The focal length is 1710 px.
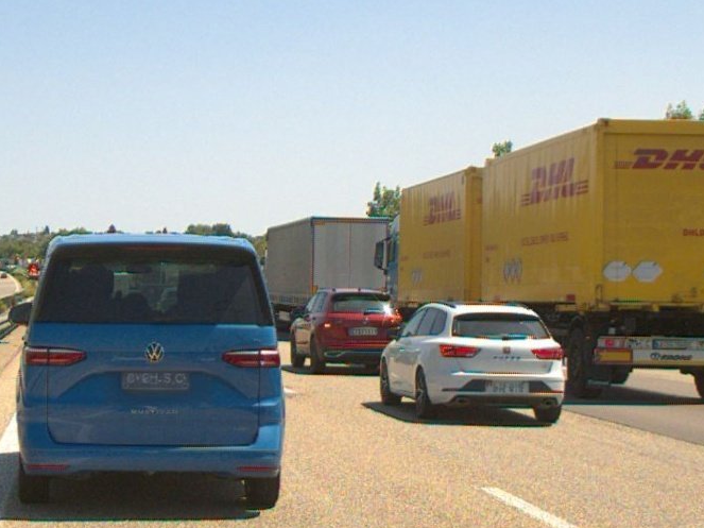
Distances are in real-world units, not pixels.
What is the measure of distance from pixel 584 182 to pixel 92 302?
654 inches

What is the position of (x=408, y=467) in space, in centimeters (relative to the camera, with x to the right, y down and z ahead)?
(48, 168, 1500)

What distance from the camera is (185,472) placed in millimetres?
11223

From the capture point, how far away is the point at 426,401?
21.5m

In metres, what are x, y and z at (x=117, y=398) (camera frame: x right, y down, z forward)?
(-1.55, 0.85, 11.24)

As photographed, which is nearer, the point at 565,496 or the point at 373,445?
the point at 565,496

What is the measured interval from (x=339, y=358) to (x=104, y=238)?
2250 cm

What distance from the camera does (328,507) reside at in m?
12.3

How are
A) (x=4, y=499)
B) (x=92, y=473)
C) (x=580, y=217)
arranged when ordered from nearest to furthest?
(x=92, y=473), (x=4, y=499), (x=580, y=217)

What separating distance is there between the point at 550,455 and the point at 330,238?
40.7m

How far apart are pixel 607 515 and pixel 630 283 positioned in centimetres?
1436

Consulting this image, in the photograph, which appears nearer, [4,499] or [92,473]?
[92,473]

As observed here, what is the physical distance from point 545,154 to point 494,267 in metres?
3.98

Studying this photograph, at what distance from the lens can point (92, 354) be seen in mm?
11196

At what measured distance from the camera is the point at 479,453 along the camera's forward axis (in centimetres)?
1671

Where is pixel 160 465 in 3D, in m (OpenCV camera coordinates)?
(-1.25, 1.27, 11.21)

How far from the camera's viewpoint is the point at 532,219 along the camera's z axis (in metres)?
30.1

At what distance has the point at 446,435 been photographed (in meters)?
18.8

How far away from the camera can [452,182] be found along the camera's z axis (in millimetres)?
36507

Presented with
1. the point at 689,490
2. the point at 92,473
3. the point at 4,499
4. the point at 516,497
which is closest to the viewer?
the point at 92,473

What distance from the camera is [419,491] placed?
1332 cm

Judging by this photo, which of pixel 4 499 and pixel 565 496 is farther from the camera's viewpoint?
pixel 565 496

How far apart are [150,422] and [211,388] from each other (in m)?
0.47
